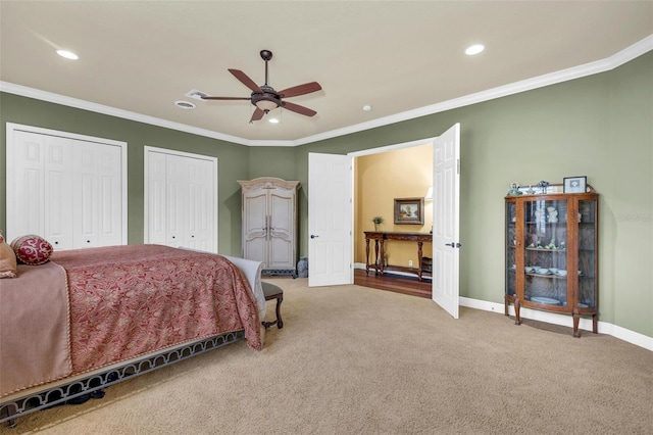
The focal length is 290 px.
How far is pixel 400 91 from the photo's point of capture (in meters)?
3.71

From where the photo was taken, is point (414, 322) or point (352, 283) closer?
point (414, 322)

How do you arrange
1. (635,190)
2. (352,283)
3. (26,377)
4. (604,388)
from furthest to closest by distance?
(352,283) > (635,190) > (604,388) > (26,377)

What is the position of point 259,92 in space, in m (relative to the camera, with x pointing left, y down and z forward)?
(0.60, -1.11, 2.59)

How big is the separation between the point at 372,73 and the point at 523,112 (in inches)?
74.3

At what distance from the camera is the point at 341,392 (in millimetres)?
1965

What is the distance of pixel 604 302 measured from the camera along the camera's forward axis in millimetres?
2977

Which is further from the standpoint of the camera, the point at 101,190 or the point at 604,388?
the point at 101,190

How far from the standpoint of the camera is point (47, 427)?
5.35ft

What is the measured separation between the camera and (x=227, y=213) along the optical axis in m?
5.79

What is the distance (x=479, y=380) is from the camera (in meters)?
2.11

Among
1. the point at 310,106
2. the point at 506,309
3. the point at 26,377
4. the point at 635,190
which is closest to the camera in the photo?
the point at 26,377

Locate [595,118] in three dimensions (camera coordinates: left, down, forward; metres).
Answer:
(-2.82, -1.03, 3.05)

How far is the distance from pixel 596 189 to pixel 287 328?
3547 mm

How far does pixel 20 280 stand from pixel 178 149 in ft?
12.8

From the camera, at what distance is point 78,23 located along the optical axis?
2398 millimetres

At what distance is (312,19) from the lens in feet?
7.67

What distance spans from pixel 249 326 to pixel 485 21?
10.4 ft

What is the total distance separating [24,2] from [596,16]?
14.4 feet

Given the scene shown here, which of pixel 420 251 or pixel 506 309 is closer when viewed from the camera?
pixel 506 309

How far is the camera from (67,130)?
3938 mm

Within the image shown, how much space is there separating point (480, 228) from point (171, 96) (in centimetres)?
440

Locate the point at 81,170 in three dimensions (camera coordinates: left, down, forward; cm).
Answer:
(341, -66, 404)
